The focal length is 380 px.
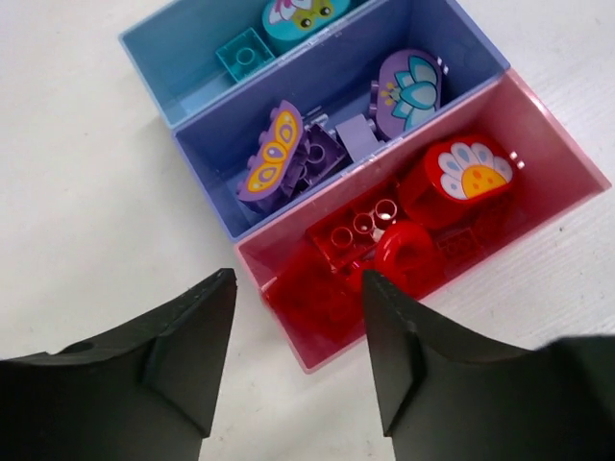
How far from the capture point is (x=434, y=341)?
3.00 inches

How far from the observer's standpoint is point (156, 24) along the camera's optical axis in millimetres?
226

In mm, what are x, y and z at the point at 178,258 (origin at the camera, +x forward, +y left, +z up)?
(271, 95, -17)

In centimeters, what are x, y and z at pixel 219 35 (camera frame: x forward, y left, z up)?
(25.9, 6.3, 13.9)

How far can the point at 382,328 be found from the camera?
0.11m

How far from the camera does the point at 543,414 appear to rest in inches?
1.52

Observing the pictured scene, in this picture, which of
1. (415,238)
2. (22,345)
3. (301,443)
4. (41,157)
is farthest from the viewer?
(41,157)

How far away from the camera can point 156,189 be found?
282 millimetres

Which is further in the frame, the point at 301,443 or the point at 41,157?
the point at 41,157

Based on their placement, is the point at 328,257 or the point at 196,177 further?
the point at 328,257

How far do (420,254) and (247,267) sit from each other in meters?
0.10

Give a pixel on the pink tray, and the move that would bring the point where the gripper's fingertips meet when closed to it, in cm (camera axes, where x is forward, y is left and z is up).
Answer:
(553, 144), offset (3.3, -12.5, 6.1)

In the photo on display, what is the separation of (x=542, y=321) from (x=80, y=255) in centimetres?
32.4

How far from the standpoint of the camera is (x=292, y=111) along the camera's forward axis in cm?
21.3

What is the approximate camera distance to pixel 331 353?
0.18 meters

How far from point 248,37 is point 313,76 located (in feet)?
0.24

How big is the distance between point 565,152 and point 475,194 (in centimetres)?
4.4

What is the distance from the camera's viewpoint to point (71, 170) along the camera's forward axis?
294 millimetres
